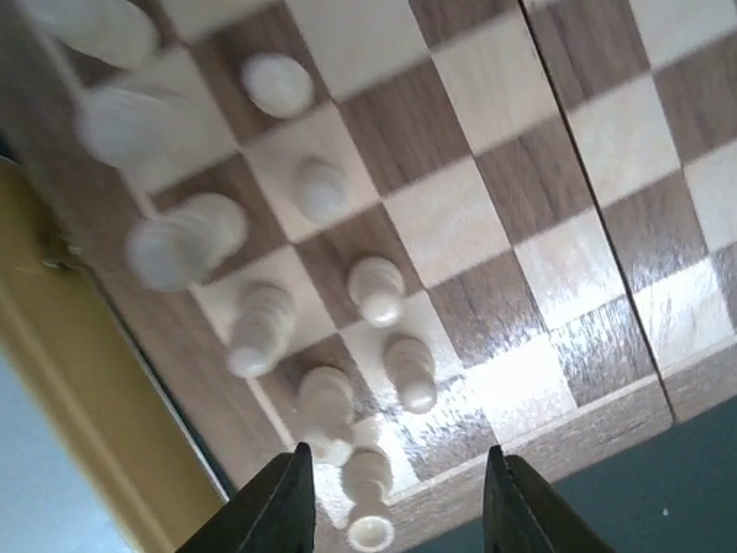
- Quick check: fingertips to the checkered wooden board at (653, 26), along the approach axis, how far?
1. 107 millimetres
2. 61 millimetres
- 1.
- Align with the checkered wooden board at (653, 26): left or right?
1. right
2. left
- 1.
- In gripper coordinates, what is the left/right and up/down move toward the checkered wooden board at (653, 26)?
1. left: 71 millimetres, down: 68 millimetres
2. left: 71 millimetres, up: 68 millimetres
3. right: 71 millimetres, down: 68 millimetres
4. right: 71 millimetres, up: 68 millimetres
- 4.
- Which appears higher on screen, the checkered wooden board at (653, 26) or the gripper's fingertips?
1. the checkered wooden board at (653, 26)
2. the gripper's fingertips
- 1.
